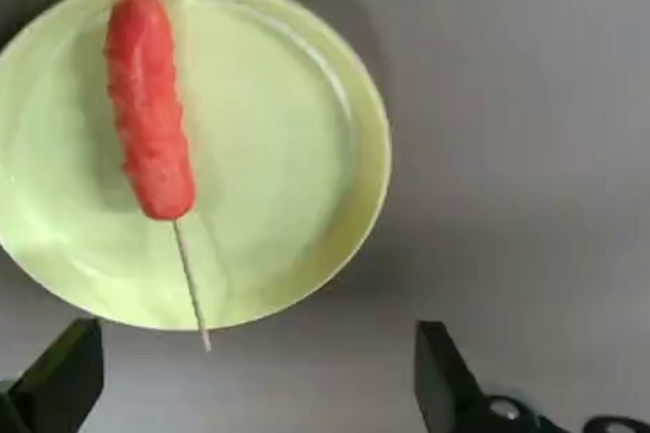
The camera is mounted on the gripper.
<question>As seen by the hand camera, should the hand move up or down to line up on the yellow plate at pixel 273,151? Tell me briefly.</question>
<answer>Go up.</answer>
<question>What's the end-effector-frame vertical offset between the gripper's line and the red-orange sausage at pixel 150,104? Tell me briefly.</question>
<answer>2.5 in up relative to the gripper axis.</answer>
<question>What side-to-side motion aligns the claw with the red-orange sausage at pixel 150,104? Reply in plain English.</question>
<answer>Roughly 1.9 in to the left for the red-orange sausage at pixel 150,104.</answer>
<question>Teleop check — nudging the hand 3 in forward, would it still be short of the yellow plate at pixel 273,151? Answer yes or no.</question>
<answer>Yes.</answer>
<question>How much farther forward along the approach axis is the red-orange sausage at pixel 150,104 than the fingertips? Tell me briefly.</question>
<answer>The red-orange sausage at pixel 150,104 is 2.5 in ahead.</answer>
